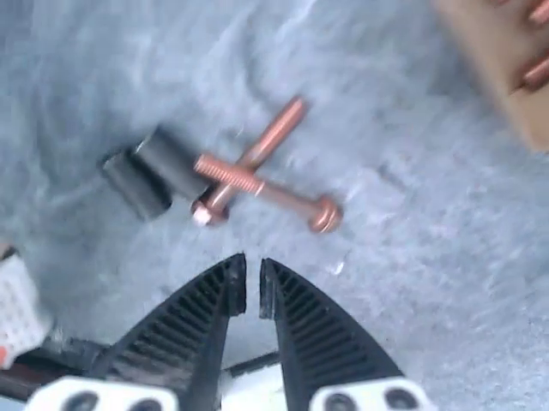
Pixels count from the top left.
Looking at this photo, what's the depth of the point at column 157, row 274?
21.8 cm

Where along the depth axis is the point at column 362, row 76, counting from the camera?
16.3 cm

how far away is the point at column 385, row 306 from the point at column 504, row 396
13.5 cm

how far is the point at column 362, row 76 from the point at column 157, row 274 in real life
15.0 cm

between the point at column 440, row 212 and the point at column 265, row 34 which is further from camera
The point at column 440, row 212

The point at column 385, row 306 — depth?
23.1 cm

Distance of the point at column 504, row 396 from the lens?
27.9 cm

Tell me the distance from the viewpoint to the point at column 518, row 396.
27.9 cm

